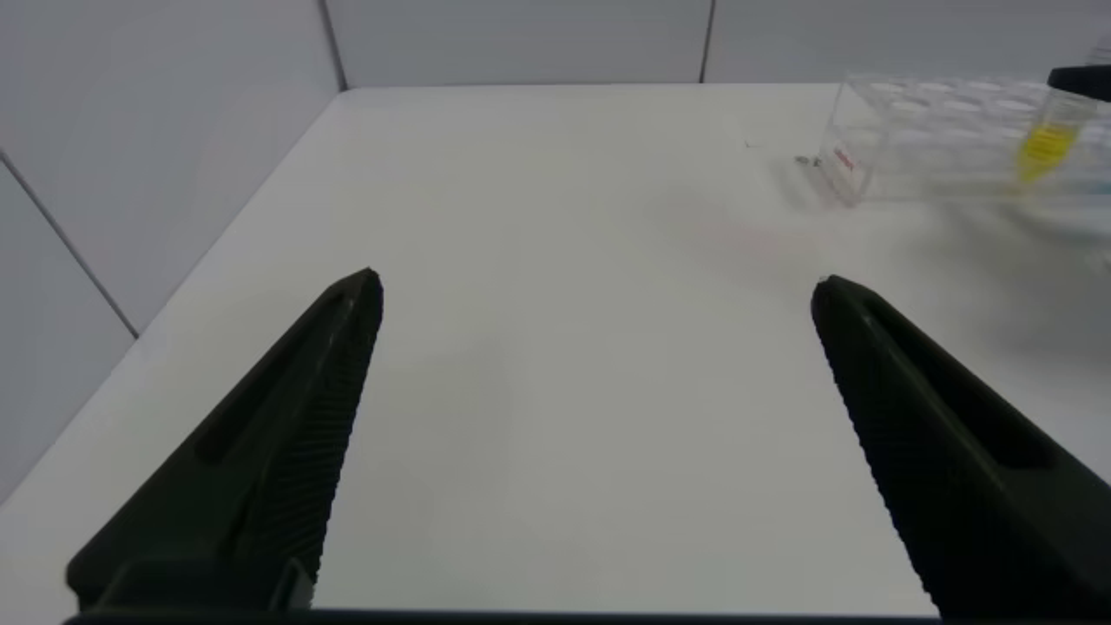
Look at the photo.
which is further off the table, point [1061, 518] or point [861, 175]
point [1061, 518]
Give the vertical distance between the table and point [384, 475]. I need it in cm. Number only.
0.0
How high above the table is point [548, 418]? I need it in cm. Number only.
0.0
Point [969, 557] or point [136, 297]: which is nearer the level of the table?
point [136, 297]
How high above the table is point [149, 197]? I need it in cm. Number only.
5.9
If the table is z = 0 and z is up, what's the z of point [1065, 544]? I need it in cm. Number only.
16.8
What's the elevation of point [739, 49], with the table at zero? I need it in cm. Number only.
3.2
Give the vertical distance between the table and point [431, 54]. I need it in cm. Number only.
3.4
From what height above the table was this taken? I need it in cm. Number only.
23.0
